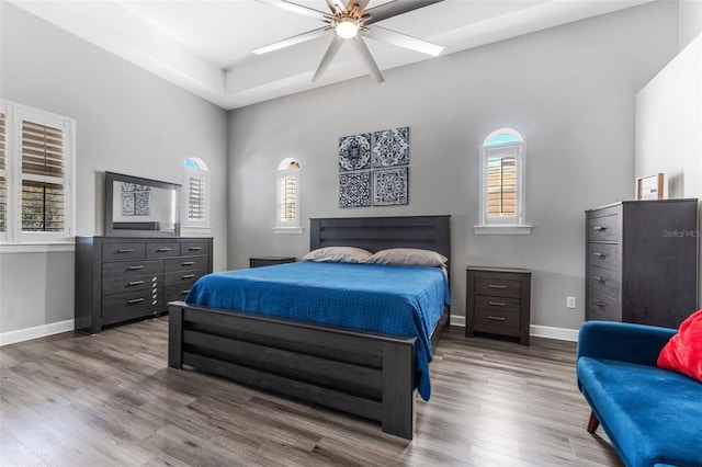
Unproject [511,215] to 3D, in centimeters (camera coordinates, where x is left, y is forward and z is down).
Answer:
(-182, 349, -20)

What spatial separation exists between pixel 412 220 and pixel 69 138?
4044mm

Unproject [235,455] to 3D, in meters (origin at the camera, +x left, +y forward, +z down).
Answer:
(0.57, 1.52, 1.09)

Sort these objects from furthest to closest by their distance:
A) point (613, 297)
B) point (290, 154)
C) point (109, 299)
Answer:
point (290, 154), point (109, 299), point (613, 297)

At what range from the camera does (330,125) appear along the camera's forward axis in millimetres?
4555

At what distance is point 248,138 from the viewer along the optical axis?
5.30 metres

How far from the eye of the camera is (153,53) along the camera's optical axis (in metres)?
3.83

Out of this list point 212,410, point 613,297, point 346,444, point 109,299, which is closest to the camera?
point 346,444

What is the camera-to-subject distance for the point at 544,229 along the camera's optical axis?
335cm

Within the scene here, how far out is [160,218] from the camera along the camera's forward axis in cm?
432

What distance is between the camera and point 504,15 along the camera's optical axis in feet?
10.1

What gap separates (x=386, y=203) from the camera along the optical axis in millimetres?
4148

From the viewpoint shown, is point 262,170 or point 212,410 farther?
point 262,170

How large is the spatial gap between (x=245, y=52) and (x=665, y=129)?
4.79 metres

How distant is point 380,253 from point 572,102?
2.57 metres

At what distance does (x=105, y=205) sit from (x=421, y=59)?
429 cm

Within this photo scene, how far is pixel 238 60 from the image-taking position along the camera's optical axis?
181 inches

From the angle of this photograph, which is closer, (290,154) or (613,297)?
(613,297)

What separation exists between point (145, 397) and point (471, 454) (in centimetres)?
201

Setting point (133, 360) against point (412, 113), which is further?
point (412, 113)

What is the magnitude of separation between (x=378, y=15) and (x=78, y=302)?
165 inches

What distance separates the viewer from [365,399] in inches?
69.5

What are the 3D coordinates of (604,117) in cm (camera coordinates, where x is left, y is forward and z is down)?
(-256, 312, -117)
